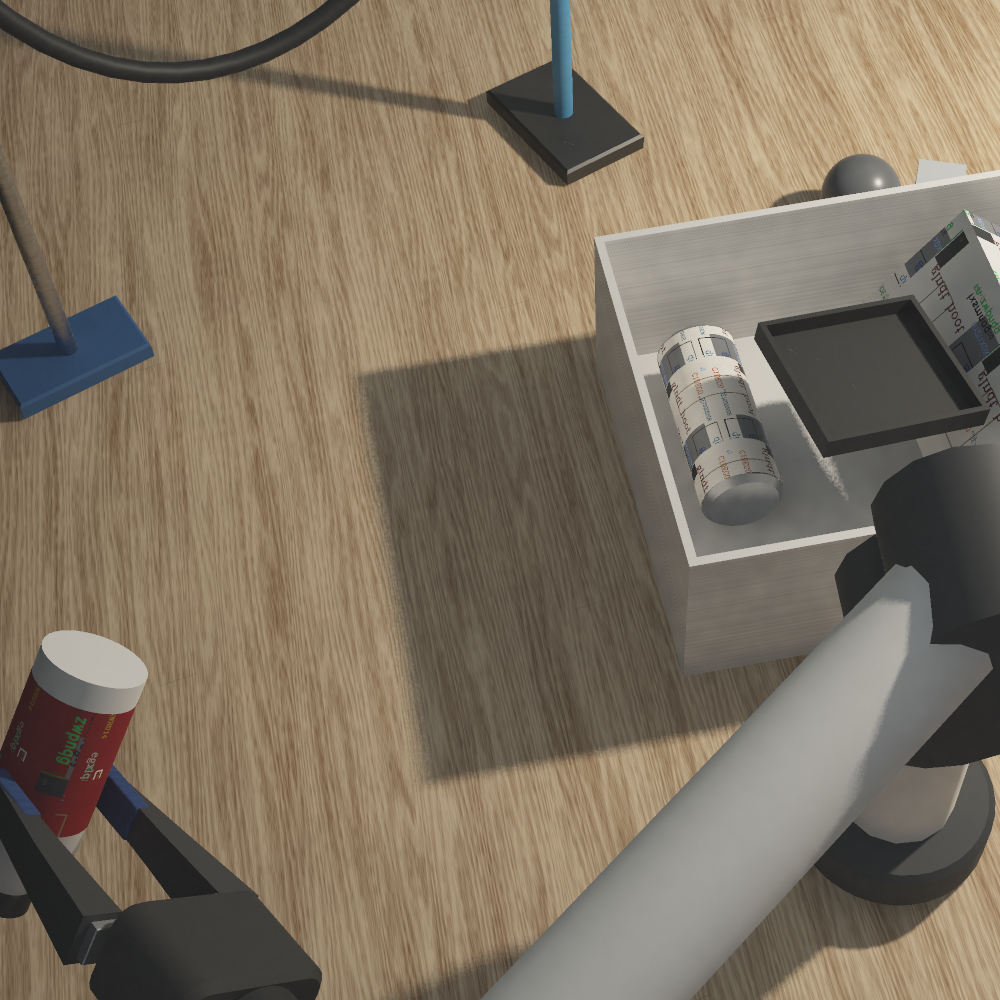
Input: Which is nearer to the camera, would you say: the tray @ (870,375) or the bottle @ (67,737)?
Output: the bottle
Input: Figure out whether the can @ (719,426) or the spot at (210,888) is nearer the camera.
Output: the spot at (210,888)
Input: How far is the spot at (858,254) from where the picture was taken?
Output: roughly 117.1 cm
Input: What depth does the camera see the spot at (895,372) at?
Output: roughly 108.2 cm
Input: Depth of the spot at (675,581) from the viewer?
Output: roughly 103.1 cm
